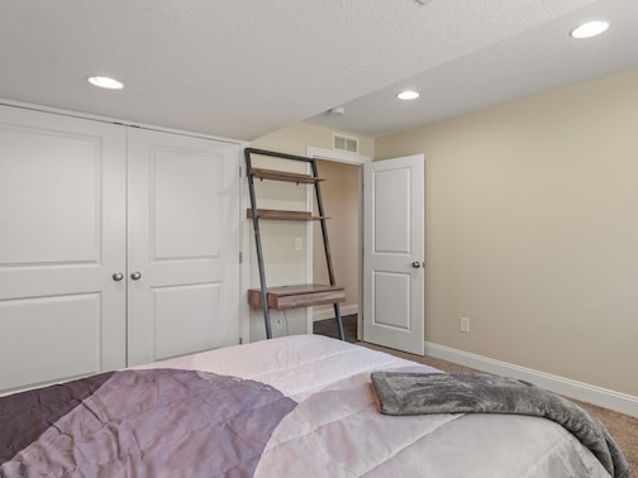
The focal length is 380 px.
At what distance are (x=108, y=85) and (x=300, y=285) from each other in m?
2.17

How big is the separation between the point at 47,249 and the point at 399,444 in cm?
250

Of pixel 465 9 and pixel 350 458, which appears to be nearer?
pixel 350 458

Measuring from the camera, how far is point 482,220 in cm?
325

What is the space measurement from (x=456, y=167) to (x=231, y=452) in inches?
123

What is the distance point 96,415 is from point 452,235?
3.04 metres

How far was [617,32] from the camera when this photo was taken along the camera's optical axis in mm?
1994

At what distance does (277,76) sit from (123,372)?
1.57 meters

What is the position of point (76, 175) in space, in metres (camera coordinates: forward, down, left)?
(2.59, -0.42, 1.60)

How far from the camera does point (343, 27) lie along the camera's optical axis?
154 cm

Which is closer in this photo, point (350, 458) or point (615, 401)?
point (350, 458)

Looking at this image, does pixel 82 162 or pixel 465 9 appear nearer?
pixel 465 9

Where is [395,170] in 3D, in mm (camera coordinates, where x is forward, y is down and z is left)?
(3814, -693, -777)

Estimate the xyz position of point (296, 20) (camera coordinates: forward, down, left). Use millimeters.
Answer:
(1510, -856, 84)

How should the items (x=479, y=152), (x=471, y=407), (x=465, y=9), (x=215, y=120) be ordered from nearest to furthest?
1. (x=471, y=407)
2. (x=465, y=9)
3. (x=215, y=120)
4. (x=479, y=152)

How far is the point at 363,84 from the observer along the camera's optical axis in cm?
208

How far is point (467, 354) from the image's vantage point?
3352 mm

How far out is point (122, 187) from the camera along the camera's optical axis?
109 inches

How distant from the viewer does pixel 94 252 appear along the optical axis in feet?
8.71

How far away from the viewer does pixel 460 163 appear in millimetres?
3417

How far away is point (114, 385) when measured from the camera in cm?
143

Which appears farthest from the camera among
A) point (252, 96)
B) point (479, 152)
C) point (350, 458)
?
point (479, 152)

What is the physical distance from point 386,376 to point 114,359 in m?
2.18
